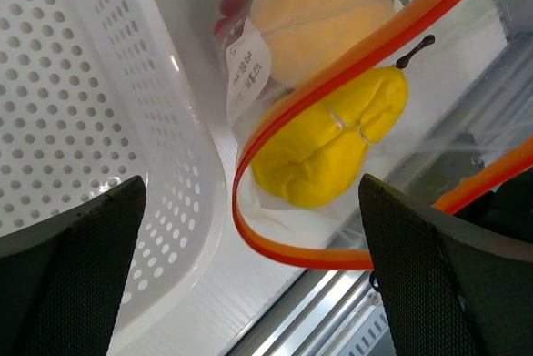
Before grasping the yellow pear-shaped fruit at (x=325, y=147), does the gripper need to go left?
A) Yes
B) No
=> B
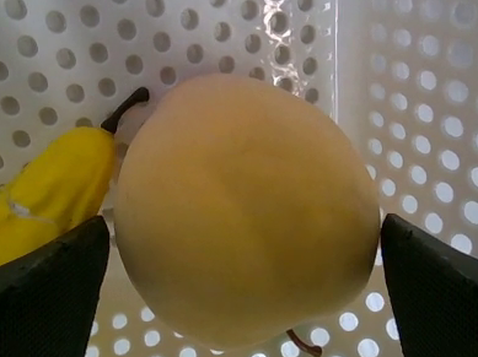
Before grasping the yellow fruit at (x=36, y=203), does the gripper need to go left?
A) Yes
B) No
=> A
